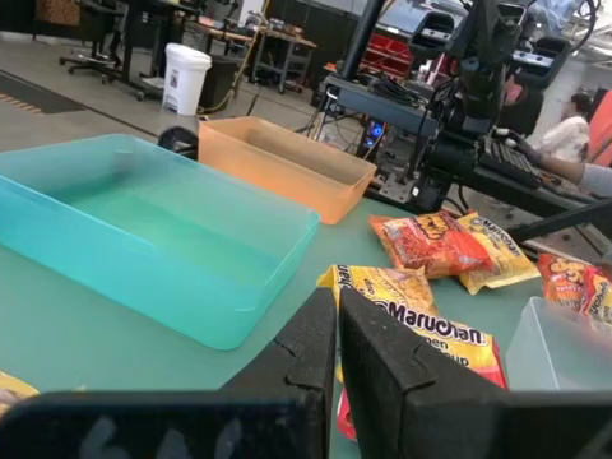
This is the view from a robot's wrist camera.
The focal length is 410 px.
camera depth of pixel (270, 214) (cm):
45
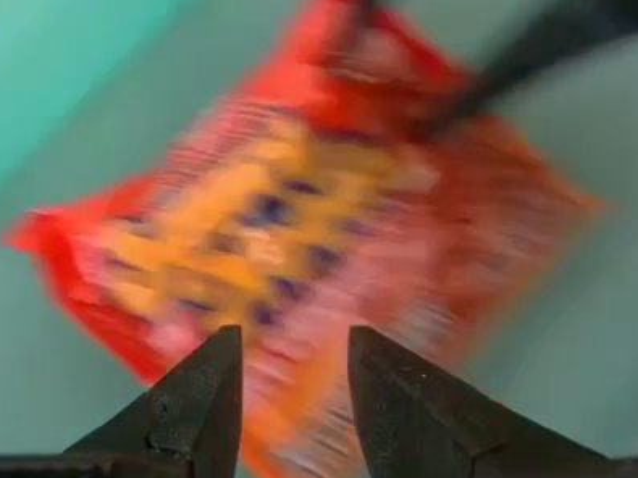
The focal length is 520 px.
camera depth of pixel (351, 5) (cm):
14
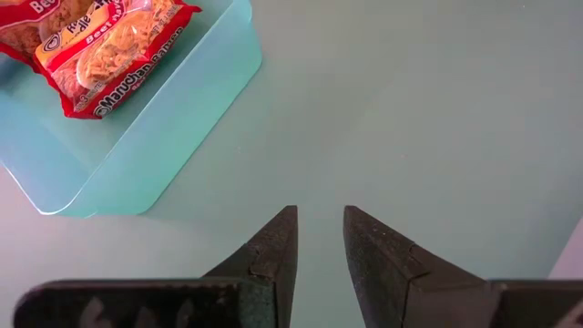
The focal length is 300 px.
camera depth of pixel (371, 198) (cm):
18
